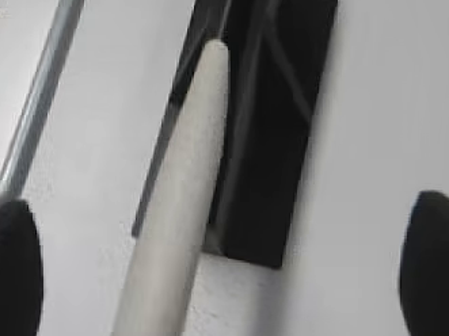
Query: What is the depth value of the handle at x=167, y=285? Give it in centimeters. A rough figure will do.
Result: 20 cm
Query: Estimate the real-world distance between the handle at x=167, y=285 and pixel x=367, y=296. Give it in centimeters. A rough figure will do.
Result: 17 cm
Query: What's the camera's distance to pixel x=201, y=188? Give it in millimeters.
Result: 208 mm
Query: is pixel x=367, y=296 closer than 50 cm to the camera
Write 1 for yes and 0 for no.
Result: 1
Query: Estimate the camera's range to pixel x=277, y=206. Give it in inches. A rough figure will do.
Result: 14 in
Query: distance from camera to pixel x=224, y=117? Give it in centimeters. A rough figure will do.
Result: 22 cm
